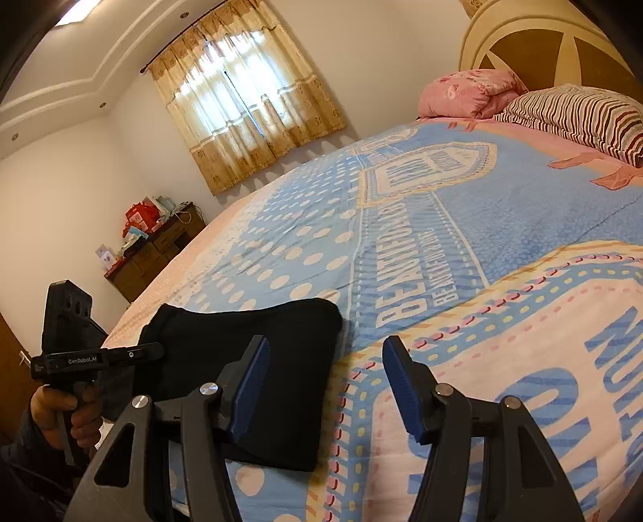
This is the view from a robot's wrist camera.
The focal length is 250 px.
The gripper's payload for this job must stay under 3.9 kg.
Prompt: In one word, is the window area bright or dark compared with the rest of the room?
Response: Bright

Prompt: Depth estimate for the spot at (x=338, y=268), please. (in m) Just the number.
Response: 0.31

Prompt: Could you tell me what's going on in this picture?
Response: A hand holds a black device beside a bed with a colorful patterned cover, pillows and a black cloth, in a room with a curtained window and a wooden cabinet.

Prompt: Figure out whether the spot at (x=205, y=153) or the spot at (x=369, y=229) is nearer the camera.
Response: spot at (x=369, y=229)

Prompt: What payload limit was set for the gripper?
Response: The payload must stay under 3.9 kg.

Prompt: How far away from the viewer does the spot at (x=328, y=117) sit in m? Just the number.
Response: 1.86

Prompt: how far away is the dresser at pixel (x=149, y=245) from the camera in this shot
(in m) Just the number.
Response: 1.80

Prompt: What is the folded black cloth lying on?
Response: The black cloth is lying on the bed.

